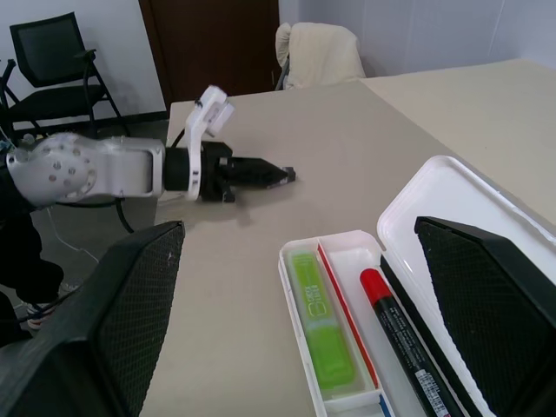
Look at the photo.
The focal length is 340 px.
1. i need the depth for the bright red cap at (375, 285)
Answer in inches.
10
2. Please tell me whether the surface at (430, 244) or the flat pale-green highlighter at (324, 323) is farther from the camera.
flat pale-green highlighter at (324, 323)
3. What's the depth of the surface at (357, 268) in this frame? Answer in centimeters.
30
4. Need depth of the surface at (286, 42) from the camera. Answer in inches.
48
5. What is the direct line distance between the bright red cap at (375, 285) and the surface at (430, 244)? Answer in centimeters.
18
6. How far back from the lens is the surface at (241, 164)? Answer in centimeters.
38
